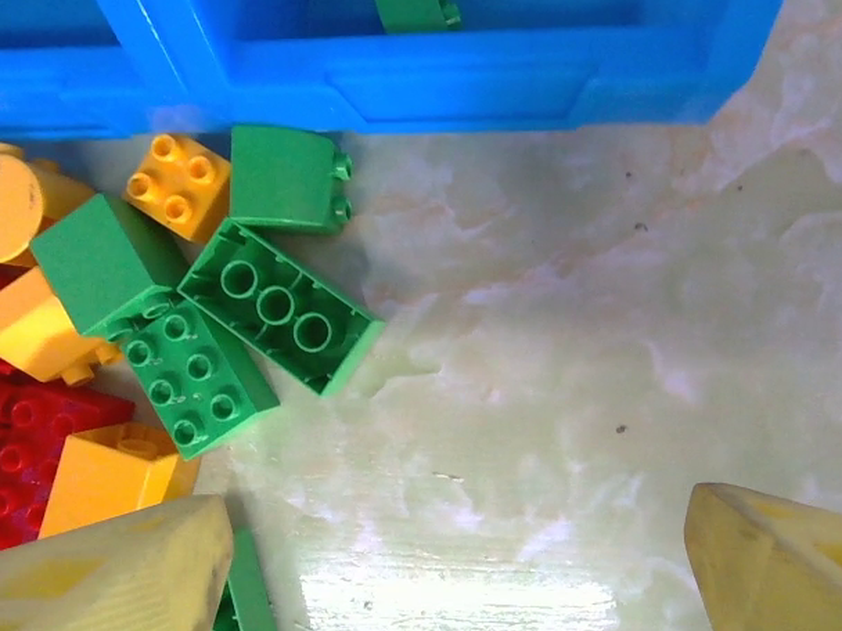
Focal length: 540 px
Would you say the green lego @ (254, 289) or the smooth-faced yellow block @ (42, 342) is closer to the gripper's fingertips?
The green lego
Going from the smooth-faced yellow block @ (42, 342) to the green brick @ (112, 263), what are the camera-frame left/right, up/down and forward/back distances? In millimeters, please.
Right: 29 millimetres, up: 27 millimetres and back: 7 millimetres
